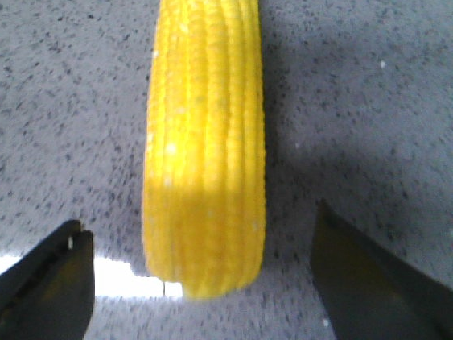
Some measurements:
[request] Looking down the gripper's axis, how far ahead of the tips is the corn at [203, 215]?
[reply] About 30 mm.
